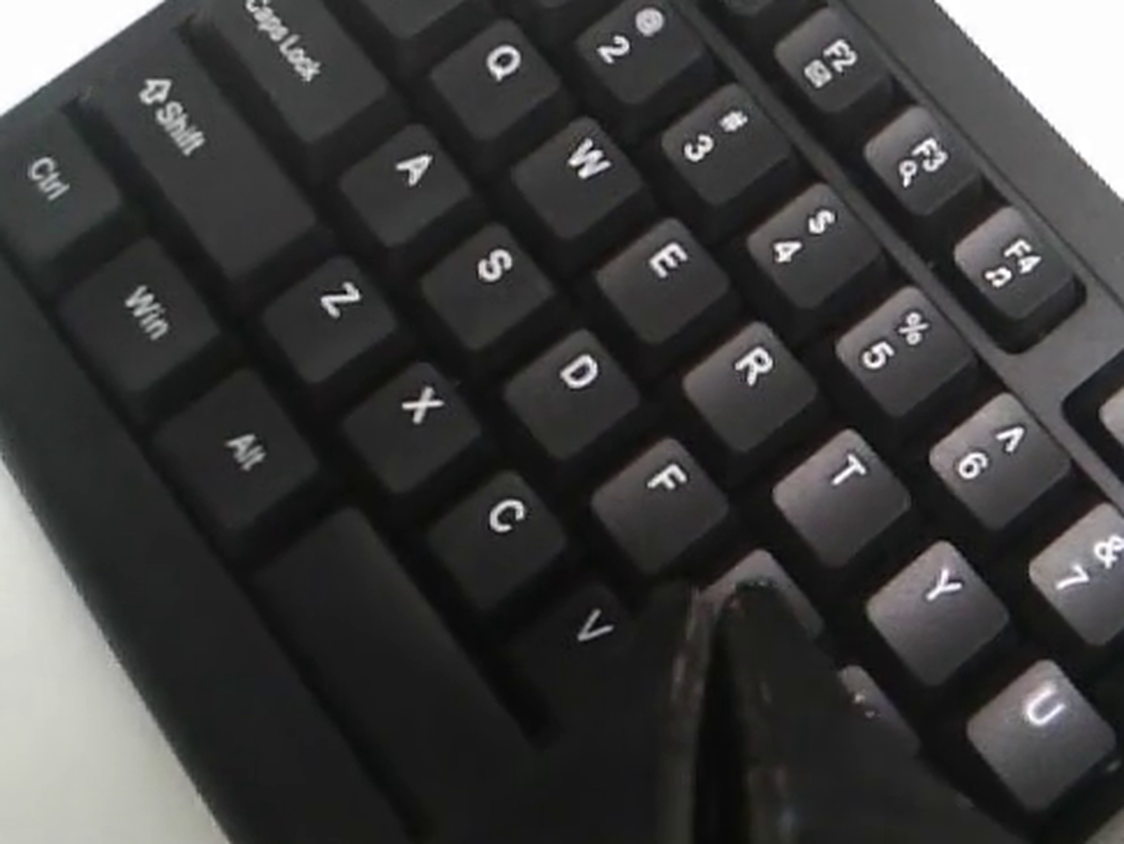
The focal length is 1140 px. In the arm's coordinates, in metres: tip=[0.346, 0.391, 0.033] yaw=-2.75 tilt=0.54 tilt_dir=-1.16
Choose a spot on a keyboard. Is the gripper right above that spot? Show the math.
Keyboard: pixel (496, 269)
Going straight down, the gripper lands at: (706, 709)
Offset right in the picture: about -0.030 m
Offset up in the picture: about 0.059 m
Picture right, in the arm's axes = (cos(yaw), sin(yaw)) = (cos(-2.75), sin(-2.75)) = (-0.924, -0.382)
Picture up, in the arm's axes = (-sin(yaw), cos(yaw)) = (0.382, -0.924)
Move = offset right * picture right + offset up * picture up = -0.030 * (-0.924, -0.382) + 0.059 * (0.382, -0.924) = (0.050, -0.043) m
Goal = tip + move = (0.346, 0.391) + (0.050, -0.043) = (0.396, 0.348) m
Length of the move = sqrt(0.050^2 + (-0.043)^2) = 0.066 m
Lined up (within 0.02 m)? 0.066 >= 0.02, so no
